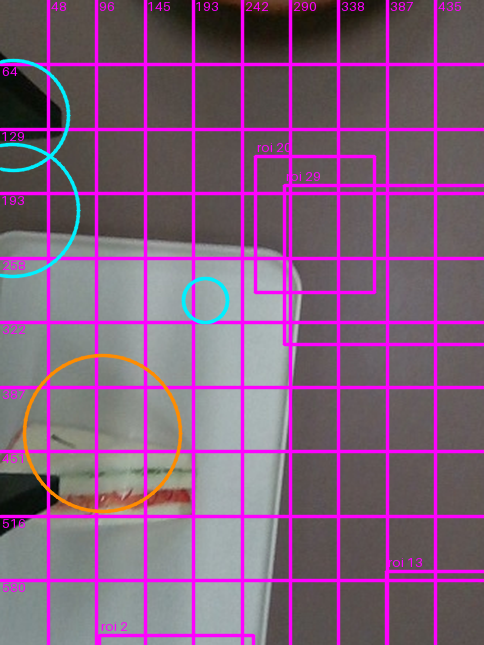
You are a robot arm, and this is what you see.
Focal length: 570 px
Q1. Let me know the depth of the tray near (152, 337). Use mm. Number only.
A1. 448

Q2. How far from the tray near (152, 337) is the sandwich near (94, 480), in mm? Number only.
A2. 119

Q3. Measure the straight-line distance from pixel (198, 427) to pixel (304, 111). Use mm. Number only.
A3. 260

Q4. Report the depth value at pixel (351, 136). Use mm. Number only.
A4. 446

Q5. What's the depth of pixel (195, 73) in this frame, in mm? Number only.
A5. 465

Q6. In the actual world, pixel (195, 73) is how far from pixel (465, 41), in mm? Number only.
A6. 209

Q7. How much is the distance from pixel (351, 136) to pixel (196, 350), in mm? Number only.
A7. 204

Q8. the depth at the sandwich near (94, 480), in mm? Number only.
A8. 389

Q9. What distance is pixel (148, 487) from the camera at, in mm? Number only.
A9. 409

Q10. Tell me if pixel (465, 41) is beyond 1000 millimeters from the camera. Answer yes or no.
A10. No

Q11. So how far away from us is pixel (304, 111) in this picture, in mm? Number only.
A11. 452

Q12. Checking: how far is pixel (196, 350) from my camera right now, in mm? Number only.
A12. 443

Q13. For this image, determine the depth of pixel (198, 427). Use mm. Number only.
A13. 437

